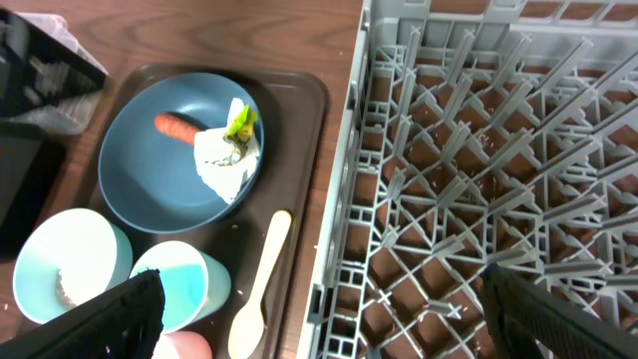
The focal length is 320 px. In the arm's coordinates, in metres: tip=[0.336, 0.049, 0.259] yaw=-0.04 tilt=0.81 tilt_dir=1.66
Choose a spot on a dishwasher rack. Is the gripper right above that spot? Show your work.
Dishwasher rack: at (485, 165)
Where the gripper would land: (350, 301)
Offset right in the image ≈ 0.157 m
Offset up in the image ≈ 0.145 m
Image right, in the arm's axes = (cos(yaw), sin(yaw)) = (cos(-0.04), sin(-0.04)) = (0.999, -0.040)
Image up, in the arm's axes = (-sin(yaw), cos(yaw)) = (0.040, 0.999)
Move = offset right × image right + offset up × image up = 0.157 × (0.999, -0.040) + 0.145 × (0.040, 0.999) = (0.163, 0.139) m
Goal = tip + move = (0.336, 0.049) + (0.163, 0.139) = (0.499, 0.188) m
Length of the move = √(0.163² + 0.139²) = 0.214 m
Lined up (within 0.02 m)? 0.214 ≥ 0.02, so no
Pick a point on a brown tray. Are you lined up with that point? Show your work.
Brown tray: at (286, 93)
Where the gripper would land: (350, 301)
Offset right in the image ≈ -0.078 m
Offset up in the image ≈ 0.263 m
Image right, in the arm's axes = (cos(yaw), sin(yaw)) = (cos(-0.04), sin(-0.04)) = (0.999, -0.040)
Image up, in the arm's axes = (-sin(yaw), cos(yaw)) = (0.040, 0.999)
Move = offset right × image right + offset up × image up = -0.078 × (0.999, -0.040) + 0.263 × (0.040, 0.999) = (-0.067, 0.266) m
Goal = tip + move = (0.336, 0.049) + (-0.067, 0.266) = (0.269, 0.315) m
Length of the move = √((-0.067)² + 0.266²) = 0.274 m
Lined up (within 0.02 m)? 0.274 ≥ 0.02, so no
